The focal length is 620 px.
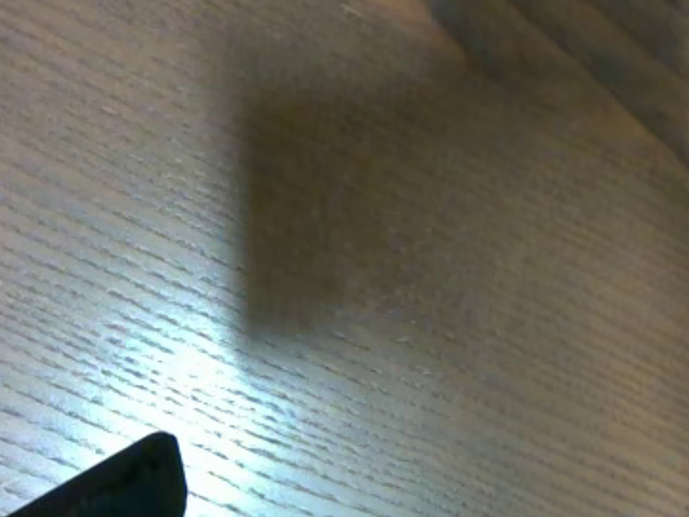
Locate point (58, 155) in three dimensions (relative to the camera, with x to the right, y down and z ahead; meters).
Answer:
(-0.068, -0.025, 0.159)

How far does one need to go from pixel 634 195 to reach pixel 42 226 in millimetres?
152

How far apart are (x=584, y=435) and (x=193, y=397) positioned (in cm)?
10.8

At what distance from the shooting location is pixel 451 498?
0.172 m

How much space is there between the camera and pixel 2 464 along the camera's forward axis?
6.61 inches

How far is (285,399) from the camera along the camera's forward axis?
0.168m

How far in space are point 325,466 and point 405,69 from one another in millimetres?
107

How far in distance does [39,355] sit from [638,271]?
15.8 cm

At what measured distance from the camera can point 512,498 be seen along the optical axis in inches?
6.77

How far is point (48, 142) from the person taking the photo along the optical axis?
6.25 inches

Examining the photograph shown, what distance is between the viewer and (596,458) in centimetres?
17.1

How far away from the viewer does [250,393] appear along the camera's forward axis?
0.167 metres

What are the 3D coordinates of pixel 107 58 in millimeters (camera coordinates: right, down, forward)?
(-56, -48, 157)

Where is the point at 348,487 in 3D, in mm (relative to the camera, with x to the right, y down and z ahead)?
(2, 62, 171)

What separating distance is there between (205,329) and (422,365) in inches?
2.25

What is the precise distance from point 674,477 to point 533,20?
0.138 metres

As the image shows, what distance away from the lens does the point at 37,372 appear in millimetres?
165

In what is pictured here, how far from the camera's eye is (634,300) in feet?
0.543
